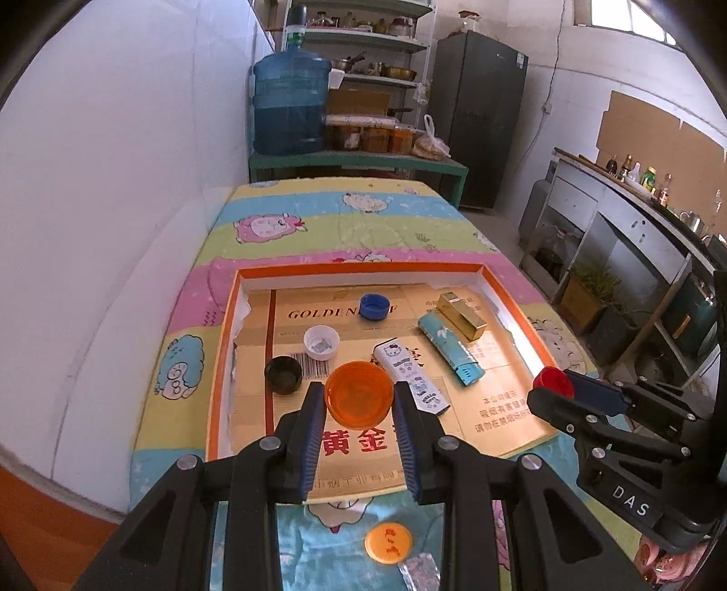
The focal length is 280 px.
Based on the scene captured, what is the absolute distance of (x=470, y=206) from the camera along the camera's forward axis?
2.015 meters

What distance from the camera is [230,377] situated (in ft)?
0.687

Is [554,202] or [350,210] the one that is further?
[554,202]

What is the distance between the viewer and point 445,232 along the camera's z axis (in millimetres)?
462

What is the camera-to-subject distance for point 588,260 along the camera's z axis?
3.383 feet

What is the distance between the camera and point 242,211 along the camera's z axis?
18.47 inches

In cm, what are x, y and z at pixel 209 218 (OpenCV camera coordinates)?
(-26.8, -17.5, 42.1)

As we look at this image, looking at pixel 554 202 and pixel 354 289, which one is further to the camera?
pixel 554 202

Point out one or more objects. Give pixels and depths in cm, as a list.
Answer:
- orange cap [358, 394]: 12.0 cm
- black cap [283, 374]: 20.8 cm
- bedspread [327, 213]: 46.9 cm
- orange-rimmed tray [363, 271]: 30.9 cm

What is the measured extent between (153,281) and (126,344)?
87 mm

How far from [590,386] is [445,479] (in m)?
0.138

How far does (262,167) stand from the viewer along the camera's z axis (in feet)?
2.593

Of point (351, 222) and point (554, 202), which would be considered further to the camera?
point (554, 202)

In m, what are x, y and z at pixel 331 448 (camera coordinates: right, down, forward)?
(-0.021, 0.094, 0.185)

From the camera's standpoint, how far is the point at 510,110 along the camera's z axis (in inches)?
55.72

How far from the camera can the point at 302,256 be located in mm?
361

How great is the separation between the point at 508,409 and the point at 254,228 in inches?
16.93

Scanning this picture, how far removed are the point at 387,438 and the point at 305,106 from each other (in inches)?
38.43
